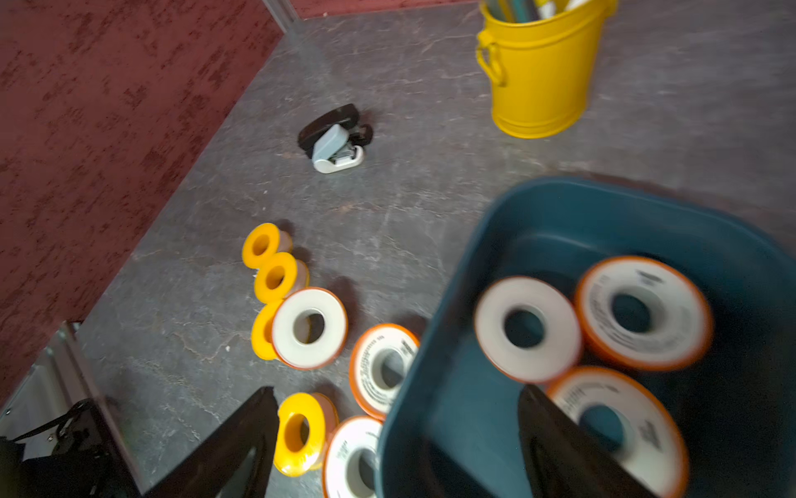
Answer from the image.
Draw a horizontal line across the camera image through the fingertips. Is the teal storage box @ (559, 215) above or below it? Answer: above
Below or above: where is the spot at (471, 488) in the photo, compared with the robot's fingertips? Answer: below
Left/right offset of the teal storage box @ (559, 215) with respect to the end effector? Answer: 130 mm to the right
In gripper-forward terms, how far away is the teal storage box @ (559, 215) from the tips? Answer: 146 mm
